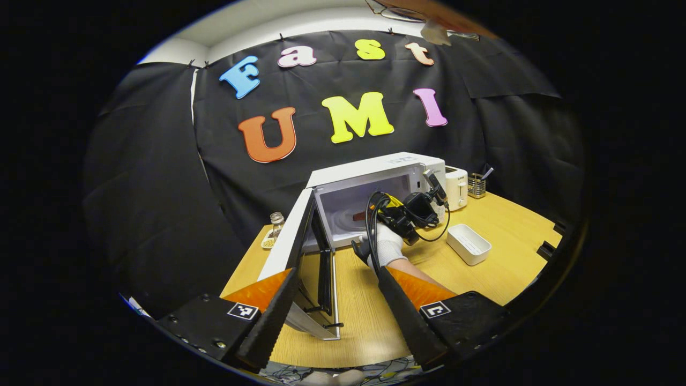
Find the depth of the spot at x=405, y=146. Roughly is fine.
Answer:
approx. 86 centimetres
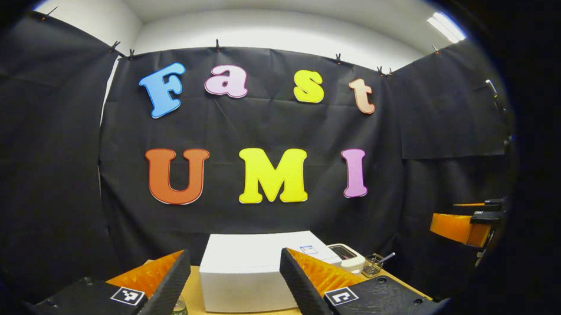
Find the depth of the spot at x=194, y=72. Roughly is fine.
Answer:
approx. 84 centimetres
